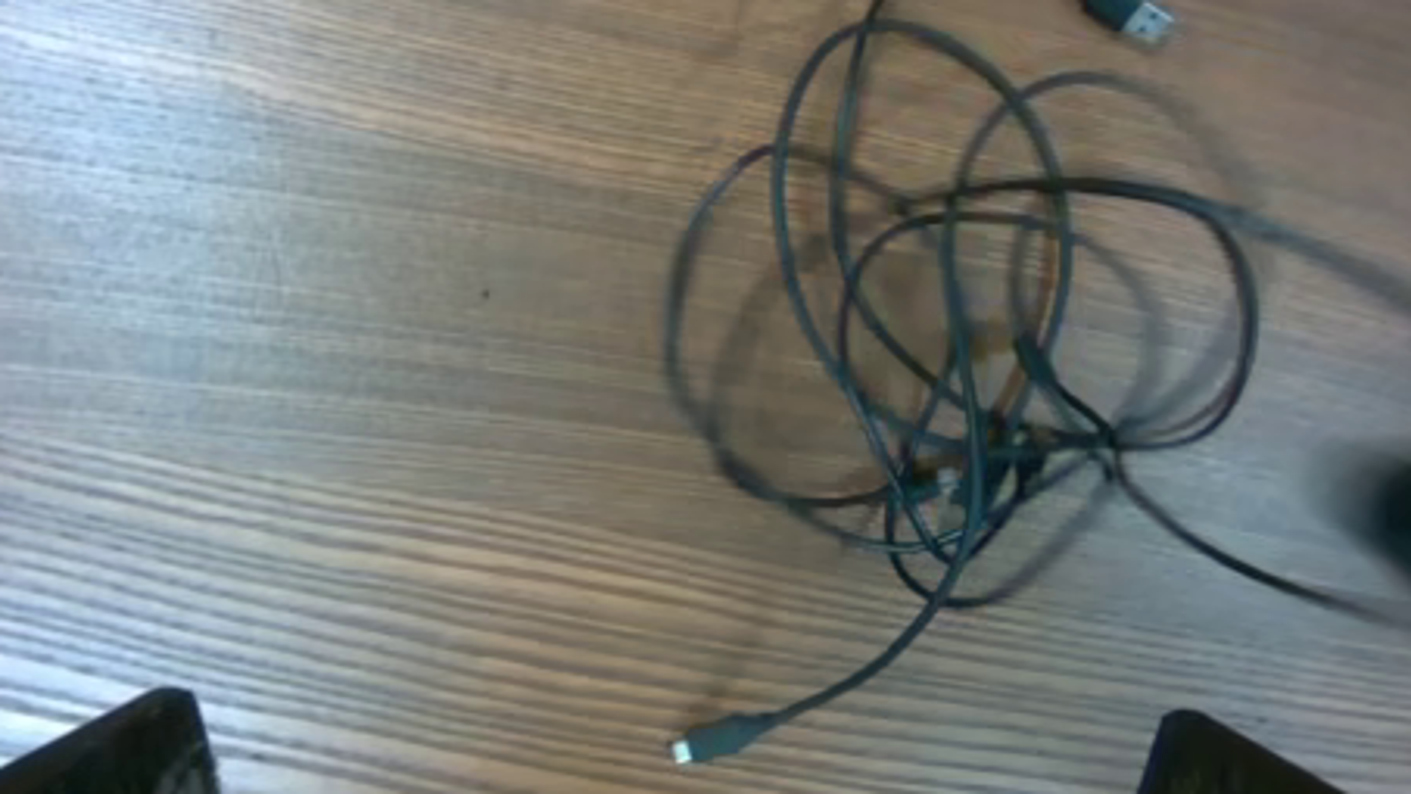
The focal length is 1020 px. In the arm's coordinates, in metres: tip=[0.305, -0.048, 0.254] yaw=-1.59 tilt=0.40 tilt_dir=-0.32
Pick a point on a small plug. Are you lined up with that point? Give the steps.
Small plug: pixel (1119, 4)
Spot straight below the gripper: (595, 429)
Gap right in the picture ≈ 0.190 m
Gap up in the picture ≈ 0.155 m
Picture right, in the arm's axes = (cos(yaw), sin(yaw)) = (cos(-1.59), sin(-1.59)) = (-0.019, -1.000)
Picture up, in the arm's axes = (-sin(yaw), cos(yaw)) = (1.000, -0.019)
Move = gap right × picture right + gap up × picture up = 0.190 × (-0.019, -1.000) + 0.155 × (1.000, -0.019) = (0.151, -0.193) m
New position = tip + move = (0.305, -0.048) + (0.151, -0.193) = (0.456, -0.241) m
Distance to move = √(0.151² + (-0.193)²) = 0.245 m
Lined up (within 0.02 m)? 0.245 ≥ 0.02, so no
